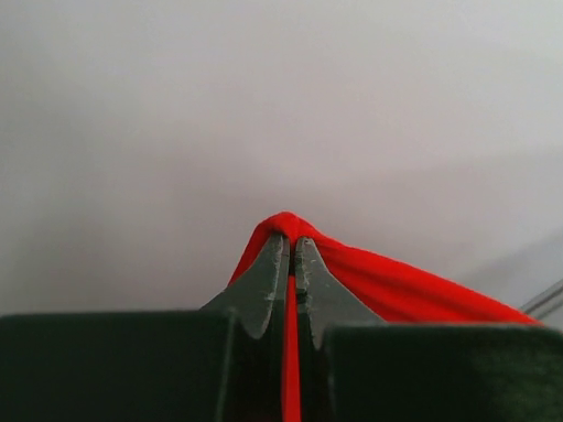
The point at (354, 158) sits 46.9 cm from the camera.
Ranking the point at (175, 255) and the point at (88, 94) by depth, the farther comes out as the point at (175, 255).
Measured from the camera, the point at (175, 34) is 33.9 cm away.
